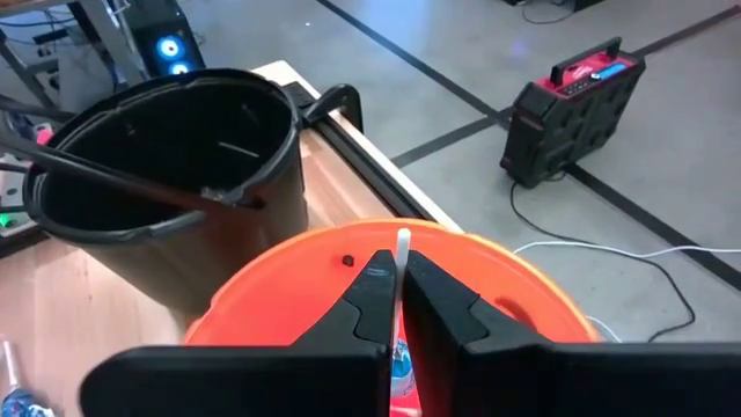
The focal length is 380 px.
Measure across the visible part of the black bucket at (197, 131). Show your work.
Real size ≈ 16.4 cm
Opposite edges: (90, 253), (286, 96)
Apparent size = √((286 − 90)² + (253 − 96)²) = 251 px
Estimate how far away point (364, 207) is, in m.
0.379
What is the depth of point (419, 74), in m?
2.131
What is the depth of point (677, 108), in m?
1.784
